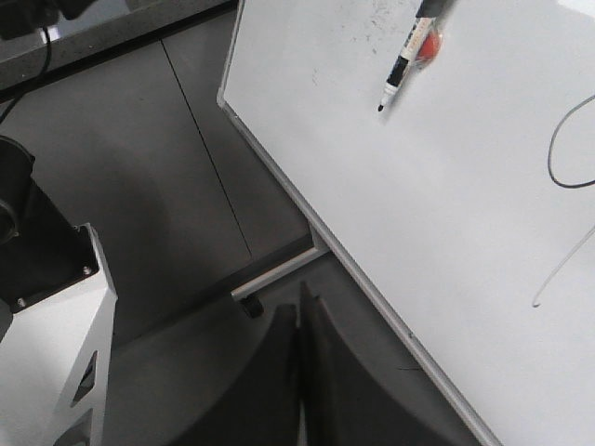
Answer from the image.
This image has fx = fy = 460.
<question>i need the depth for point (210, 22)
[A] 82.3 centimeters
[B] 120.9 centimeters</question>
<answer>A</answer>
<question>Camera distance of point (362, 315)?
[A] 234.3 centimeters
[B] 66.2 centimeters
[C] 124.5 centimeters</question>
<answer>C</answer>
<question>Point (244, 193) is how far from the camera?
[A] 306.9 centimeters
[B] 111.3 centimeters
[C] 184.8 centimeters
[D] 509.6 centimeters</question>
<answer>B</answer>
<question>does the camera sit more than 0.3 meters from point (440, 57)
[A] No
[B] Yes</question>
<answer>B</answer>
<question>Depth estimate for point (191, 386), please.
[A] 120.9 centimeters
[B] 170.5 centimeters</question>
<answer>A</answer>
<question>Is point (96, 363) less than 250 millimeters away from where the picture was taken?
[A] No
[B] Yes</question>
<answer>A</answer>
